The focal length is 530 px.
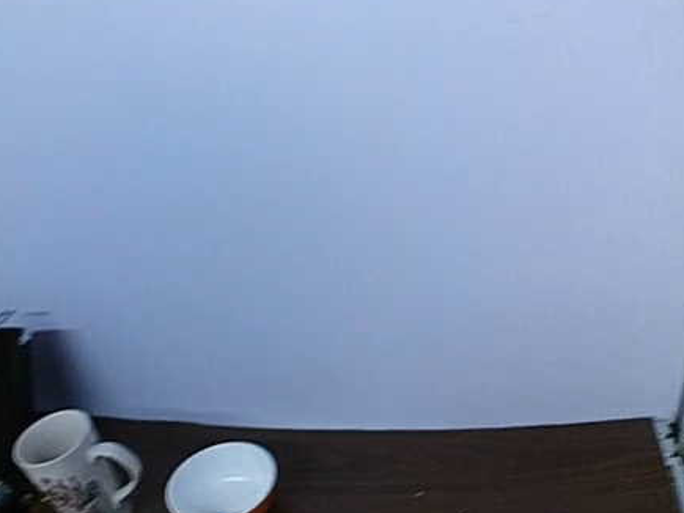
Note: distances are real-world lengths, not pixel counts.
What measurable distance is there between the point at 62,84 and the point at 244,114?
232 mm

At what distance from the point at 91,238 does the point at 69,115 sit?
15.6 cm

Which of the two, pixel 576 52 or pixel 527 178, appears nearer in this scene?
pixel 576 52

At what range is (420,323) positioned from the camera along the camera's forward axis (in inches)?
21.94

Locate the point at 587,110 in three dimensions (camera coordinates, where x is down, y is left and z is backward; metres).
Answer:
(-0.130, -0.219, -0.431)

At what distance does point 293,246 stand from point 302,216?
3.6 centimetres

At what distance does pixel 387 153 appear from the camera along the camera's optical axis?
49.1 centimetres

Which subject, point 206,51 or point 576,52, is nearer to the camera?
point 576,52

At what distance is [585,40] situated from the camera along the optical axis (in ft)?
1.33

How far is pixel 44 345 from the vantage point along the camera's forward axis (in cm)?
71.9

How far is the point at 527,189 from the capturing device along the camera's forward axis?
18.68 inches

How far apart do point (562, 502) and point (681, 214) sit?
0.992 feet

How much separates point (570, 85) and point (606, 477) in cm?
38.4

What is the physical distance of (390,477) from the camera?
0.55 meters

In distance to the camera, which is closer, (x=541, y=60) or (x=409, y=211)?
(x=541, y=60)

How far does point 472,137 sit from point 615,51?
155mm

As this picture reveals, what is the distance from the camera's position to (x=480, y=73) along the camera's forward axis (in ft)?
1.45

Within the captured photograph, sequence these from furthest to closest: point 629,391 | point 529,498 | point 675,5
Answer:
point 629,391 → point 529,498 → point 675,5

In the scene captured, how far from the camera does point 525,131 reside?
453 mm

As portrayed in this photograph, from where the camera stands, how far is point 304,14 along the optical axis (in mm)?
452

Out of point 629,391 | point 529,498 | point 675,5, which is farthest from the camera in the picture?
point 629,391

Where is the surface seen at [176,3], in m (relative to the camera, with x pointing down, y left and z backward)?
(-0.251, 0.158, -0.469)

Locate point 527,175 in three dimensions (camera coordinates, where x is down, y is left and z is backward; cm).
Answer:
(-7.5, -17.1, -46.9)
